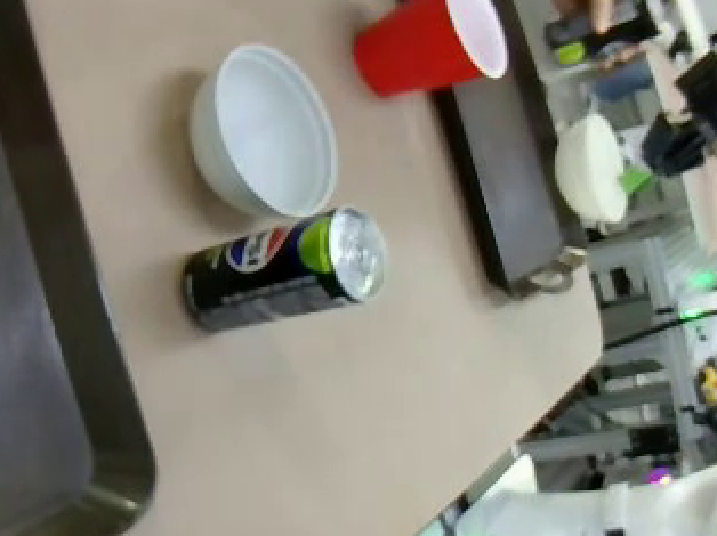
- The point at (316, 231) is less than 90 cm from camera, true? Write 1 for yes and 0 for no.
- 1
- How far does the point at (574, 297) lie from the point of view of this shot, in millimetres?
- Roughly 1245 mm
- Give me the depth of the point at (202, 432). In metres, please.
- Roughly 0.521 m
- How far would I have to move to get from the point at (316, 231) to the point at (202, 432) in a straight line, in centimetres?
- Roughly 16.7 cm
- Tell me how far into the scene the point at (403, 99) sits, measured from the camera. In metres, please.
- Roughly 0.840 m
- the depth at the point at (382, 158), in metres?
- Roughly 0.773 m
